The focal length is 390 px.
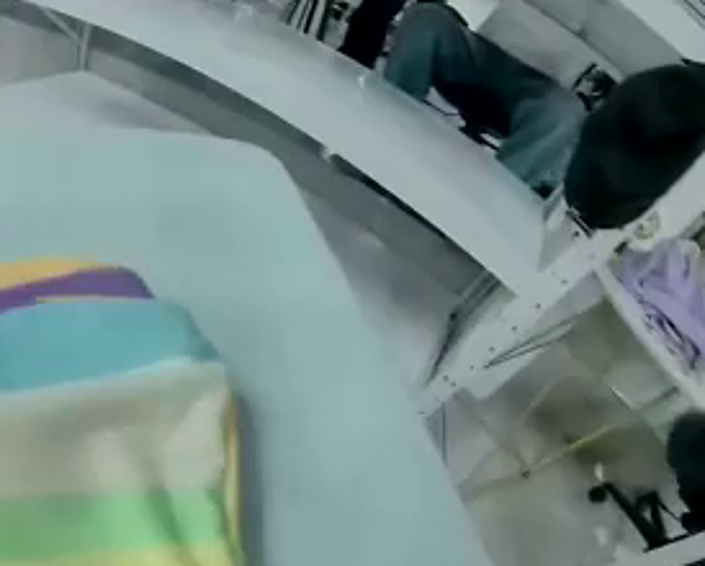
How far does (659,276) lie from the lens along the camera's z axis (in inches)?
26.57

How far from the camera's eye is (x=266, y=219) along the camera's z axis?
285 millimetres

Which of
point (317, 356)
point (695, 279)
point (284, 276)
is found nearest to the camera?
point (317, 356)

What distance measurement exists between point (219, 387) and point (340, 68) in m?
1.043

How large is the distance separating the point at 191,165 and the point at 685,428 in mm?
339

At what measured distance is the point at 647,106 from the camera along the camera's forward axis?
40.4 centimetres

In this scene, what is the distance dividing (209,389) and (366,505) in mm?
85

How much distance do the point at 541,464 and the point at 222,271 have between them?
1.312 m

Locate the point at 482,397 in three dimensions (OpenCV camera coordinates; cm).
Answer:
(45.5, 37.9, 126.5)

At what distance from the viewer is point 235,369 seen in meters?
0.180

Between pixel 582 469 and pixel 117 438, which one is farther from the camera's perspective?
pixel 582 469

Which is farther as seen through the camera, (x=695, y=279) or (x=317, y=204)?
(x=317, y=204)

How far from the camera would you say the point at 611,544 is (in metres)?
1.054

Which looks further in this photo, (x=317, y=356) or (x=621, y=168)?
(x=621, y=168)

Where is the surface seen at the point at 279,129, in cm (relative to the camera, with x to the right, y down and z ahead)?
(-25.5, -55.2, 143.2)

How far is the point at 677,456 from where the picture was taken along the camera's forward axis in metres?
0.106

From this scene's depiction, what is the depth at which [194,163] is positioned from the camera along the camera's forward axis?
0.305m

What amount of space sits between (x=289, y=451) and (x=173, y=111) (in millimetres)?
1692

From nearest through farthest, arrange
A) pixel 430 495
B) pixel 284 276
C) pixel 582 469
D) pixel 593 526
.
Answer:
pixel 430 495, pixel 284 276, pixel 593 526, pixel 582 469

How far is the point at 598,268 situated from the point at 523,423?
857 millimetres

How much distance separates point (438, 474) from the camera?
18.0 cm

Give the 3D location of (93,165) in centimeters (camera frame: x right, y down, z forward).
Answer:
(-17.7, -9.2, 25.8)

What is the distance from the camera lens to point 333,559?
0.126m
